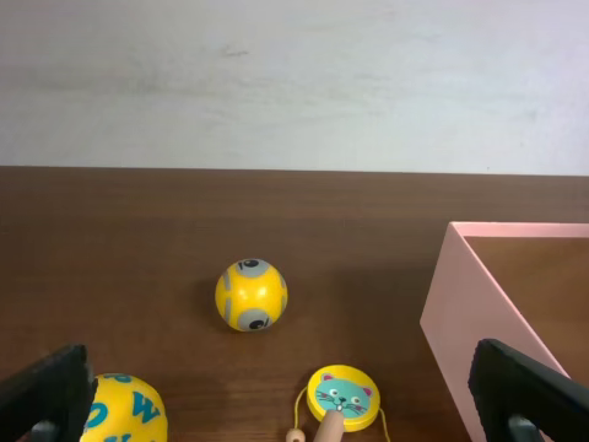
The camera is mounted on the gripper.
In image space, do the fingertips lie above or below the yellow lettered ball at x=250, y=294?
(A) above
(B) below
(B)
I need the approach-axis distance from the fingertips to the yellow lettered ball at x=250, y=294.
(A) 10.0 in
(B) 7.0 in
(B)
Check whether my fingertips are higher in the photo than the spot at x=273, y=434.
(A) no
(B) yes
(B)
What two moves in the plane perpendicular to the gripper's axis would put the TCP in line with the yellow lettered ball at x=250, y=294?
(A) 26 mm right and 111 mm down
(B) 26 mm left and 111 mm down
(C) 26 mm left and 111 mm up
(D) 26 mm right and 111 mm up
(B)
